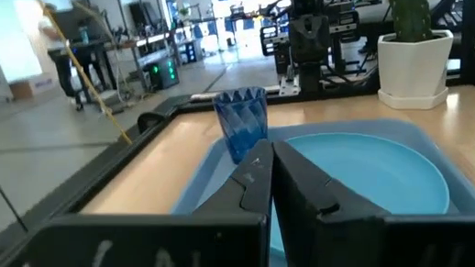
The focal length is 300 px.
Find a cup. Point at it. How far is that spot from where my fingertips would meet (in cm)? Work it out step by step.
Where the fingertips would meet: pixel (274, 156), depth: about 11.0 cm
Cup: pixel (242, 123), depth: about 48.7 cm
Ahead = object depth - fingertip depth = 48.7 - 11.0 = 37.7 cm
Right of the fingertips: about -1.8 cm
Down from the fingertips: about 1.1 cm
Straight-line distance = sqrt(ahead^2 + right^2 + down^2) = sqrt(37.7^2 + (-1.8)^2 + 1.1^2) = 37.8 cm
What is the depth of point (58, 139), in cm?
356.1
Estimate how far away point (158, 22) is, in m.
5.554
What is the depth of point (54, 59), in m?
4.781
